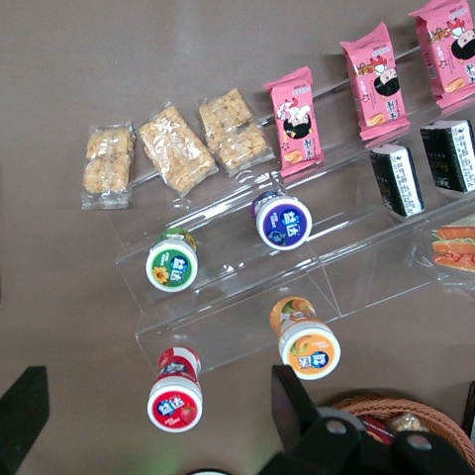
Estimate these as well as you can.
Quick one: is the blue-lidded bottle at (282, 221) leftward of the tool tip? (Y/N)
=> N
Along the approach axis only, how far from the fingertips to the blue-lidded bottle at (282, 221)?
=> approx. 24.5 cm
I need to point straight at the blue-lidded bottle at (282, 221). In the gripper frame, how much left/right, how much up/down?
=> right: 10.6 cm, up: 4.0 cm
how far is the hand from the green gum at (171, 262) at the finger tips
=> approx. 25.1 cm
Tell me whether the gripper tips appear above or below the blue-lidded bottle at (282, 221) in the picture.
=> below
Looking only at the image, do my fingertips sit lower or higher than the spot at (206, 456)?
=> higher
